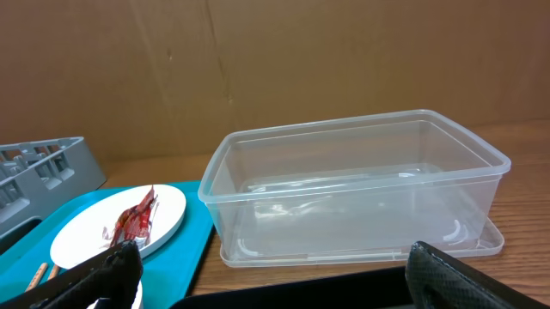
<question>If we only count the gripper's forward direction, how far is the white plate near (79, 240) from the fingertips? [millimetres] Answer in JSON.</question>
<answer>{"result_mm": 231}</answer>
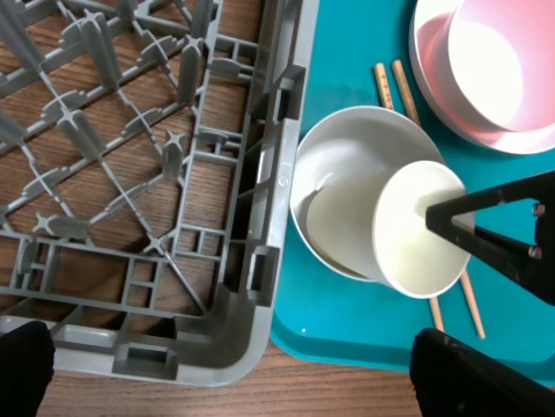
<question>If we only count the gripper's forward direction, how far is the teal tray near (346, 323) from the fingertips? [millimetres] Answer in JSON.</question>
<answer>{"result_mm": 151}</answer>
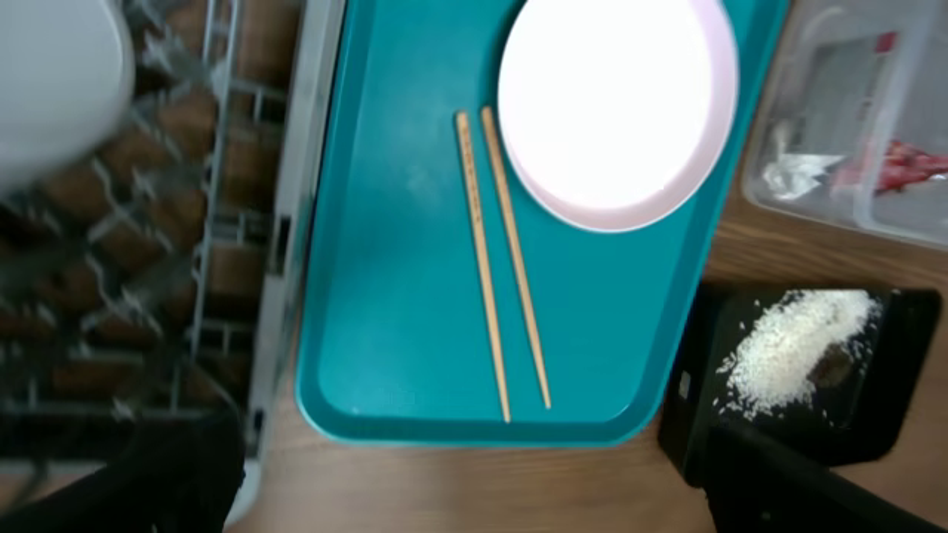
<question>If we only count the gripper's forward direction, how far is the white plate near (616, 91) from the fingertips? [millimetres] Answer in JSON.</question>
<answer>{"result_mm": 287}</answer>
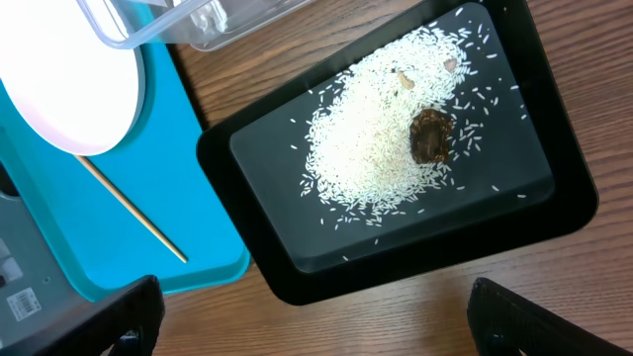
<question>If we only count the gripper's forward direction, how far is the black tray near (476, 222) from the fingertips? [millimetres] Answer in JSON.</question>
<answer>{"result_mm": 162}</answer>
